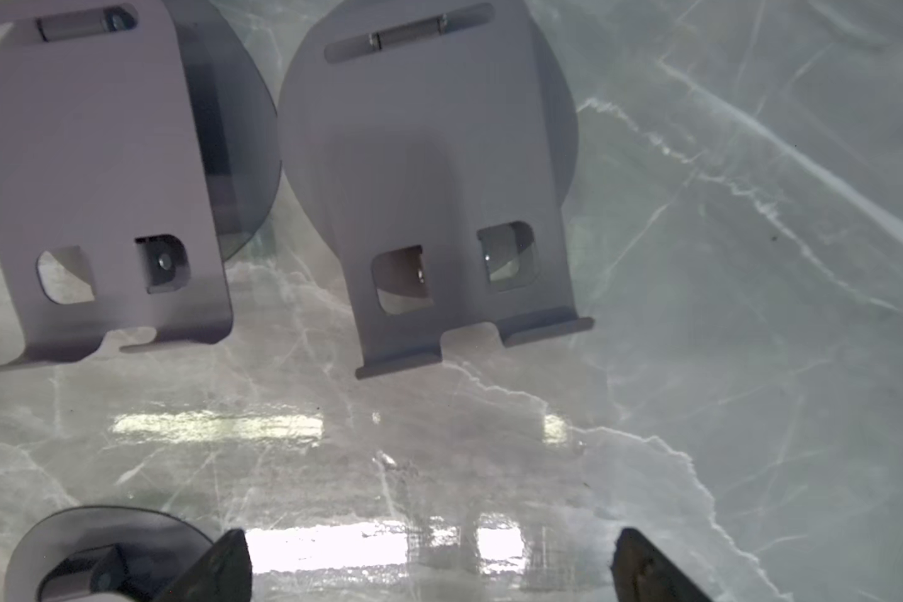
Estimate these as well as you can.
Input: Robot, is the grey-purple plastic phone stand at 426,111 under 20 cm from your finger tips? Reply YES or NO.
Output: YES
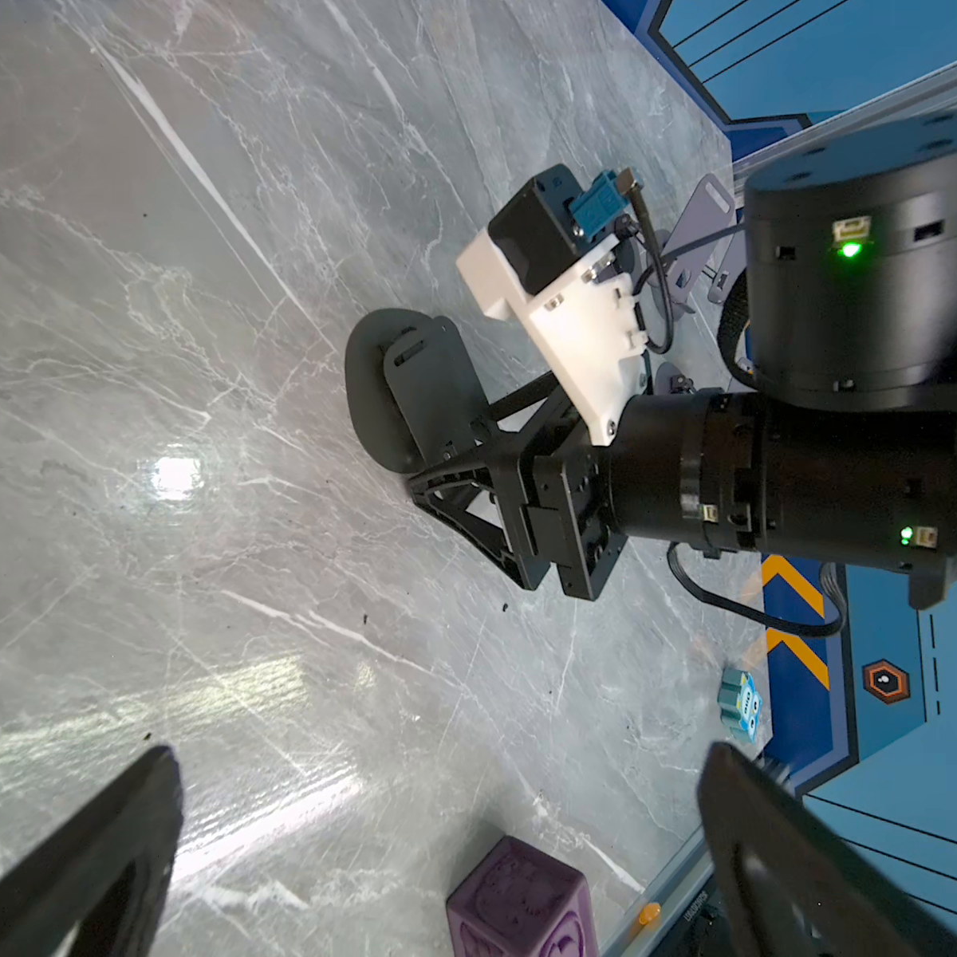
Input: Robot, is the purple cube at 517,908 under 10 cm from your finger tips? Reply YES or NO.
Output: NO
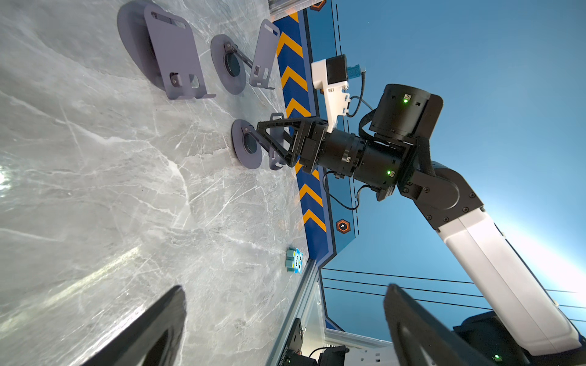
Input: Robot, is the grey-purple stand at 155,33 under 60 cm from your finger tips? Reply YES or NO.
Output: YES
